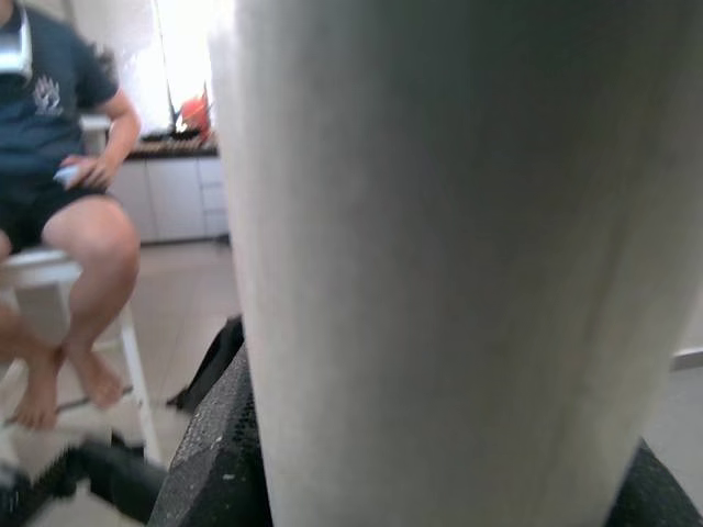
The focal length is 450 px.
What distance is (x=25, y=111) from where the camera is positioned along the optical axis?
0.986 m

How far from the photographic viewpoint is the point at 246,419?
0.069 metres

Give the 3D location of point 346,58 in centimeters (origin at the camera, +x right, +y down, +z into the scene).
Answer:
(-0.1, -2.4, 5.1)

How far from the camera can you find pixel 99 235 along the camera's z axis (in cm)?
97.0

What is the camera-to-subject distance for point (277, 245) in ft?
0.199

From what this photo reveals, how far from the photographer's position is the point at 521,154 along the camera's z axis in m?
0.050

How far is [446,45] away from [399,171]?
15 mm

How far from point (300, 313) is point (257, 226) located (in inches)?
0.53

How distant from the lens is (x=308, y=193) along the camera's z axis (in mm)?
56

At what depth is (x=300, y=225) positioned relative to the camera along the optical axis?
0.189 ft

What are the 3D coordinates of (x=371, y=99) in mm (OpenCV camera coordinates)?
(2, -19, 51)

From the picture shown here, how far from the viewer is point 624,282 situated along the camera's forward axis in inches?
2.16

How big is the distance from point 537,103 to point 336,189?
0.025m

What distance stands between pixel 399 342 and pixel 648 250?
33 millimetres

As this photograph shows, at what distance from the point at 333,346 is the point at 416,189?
2.3cm

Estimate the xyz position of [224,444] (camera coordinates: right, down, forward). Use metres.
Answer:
(-0.020, 0.027, 0.066)

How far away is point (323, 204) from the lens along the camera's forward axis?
0.056 meters
